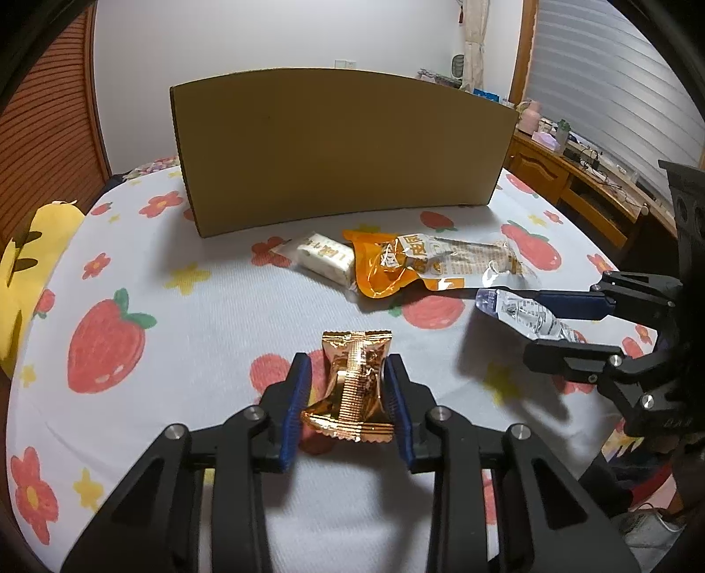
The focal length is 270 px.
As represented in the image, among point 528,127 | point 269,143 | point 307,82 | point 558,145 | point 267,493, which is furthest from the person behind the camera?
point 528,127

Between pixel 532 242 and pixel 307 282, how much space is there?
24.0 centimetres

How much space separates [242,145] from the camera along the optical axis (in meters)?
0.151

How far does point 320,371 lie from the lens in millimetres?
129

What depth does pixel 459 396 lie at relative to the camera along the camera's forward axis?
12.4 cm

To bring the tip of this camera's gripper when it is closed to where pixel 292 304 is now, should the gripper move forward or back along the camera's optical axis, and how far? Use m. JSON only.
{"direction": "forward", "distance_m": 0.025}

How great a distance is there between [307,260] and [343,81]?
0.124m

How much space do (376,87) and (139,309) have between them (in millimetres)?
219

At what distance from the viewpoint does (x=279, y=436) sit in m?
0.071

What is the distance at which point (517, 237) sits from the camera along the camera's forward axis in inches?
9.54

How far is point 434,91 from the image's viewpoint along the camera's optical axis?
0.159m

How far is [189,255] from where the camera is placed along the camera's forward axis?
0.584 feet

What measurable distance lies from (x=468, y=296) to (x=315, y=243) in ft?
0.359

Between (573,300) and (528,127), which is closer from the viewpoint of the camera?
(573,300)

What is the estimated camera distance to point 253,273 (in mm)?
170

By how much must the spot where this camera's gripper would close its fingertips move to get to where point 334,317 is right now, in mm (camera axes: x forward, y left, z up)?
(23, 9, 20)

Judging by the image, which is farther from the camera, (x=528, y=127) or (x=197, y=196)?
(x=528, y=127)

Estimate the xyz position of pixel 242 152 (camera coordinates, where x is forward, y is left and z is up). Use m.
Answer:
(0.155, 0.073, 0.094)

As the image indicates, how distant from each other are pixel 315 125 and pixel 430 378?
17.3 cm

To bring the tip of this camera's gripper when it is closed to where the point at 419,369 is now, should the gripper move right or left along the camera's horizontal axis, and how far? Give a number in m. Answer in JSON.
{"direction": "right", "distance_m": 0.036}

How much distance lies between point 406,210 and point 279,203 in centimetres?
11.9

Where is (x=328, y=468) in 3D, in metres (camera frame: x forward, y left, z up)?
(0.097, 0.009, -0.074)

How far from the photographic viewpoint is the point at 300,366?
107mm

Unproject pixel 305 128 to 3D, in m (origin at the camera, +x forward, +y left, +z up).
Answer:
(0.158, 0.030, 0.111)

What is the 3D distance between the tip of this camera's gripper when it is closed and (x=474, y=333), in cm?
8.0

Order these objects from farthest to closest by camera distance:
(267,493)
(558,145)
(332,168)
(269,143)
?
(558,145) → (332,168) → (269,143) → (267,493)

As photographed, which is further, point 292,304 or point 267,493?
point 292,304
